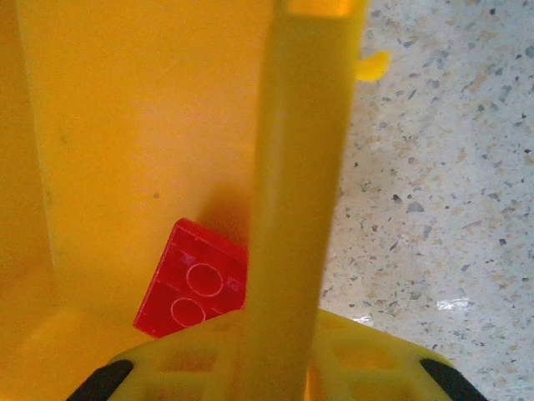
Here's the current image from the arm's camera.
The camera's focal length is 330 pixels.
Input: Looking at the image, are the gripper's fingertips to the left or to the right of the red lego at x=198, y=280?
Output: Right
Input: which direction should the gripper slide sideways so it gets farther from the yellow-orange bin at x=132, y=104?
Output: Right
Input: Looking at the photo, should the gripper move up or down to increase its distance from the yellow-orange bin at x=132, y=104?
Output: Down
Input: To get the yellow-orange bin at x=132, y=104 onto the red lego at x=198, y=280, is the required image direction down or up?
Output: Down
